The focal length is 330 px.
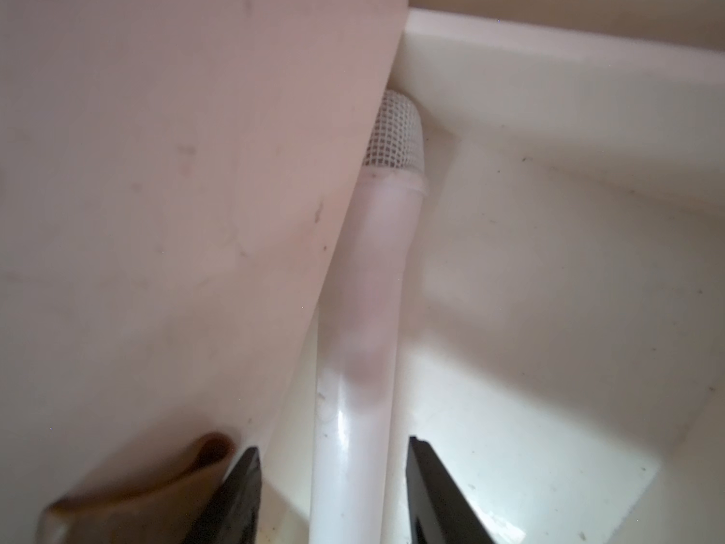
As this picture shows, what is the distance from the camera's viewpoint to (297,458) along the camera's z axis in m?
0.186

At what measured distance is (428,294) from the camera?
0.530ft

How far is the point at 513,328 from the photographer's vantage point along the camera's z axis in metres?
0.147

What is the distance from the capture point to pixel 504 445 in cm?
14.7

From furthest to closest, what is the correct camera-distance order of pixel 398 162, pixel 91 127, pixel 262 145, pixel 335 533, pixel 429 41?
pixel 335 533, pixel 398 162, pixel 429 41, pixel 262 145, pixel 91 127

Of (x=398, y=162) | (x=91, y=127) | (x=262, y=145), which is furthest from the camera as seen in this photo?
(x=398, y=162)

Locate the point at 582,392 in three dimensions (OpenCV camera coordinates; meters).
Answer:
(0.087, 0.045, 0.137)

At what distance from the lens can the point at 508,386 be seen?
0.147m

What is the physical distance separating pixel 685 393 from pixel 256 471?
14.9 cm

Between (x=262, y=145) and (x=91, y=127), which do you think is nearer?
(x=91, y=127)

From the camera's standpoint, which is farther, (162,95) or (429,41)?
(429,41)

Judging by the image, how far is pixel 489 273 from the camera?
0.498 ft

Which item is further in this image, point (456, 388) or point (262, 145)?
point (456, 388)

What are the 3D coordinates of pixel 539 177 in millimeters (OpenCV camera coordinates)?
(73, -37, 145)

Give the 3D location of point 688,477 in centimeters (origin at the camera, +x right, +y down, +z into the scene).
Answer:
(11.4, 6.8, 12.5)

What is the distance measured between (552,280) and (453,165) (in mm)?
64

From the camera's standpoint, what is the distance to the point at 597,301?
136mm

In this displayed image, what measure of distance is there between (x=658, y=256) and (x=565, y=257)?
0.092 ft

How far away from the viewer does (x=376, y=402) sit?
5.32 inches

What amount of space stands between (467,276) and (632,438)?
81 mm

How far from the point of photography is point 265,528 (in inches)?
7.56

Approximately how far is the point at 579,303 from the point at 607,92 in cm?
8.1

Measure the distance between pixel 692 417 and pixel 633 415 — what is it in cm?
1.6
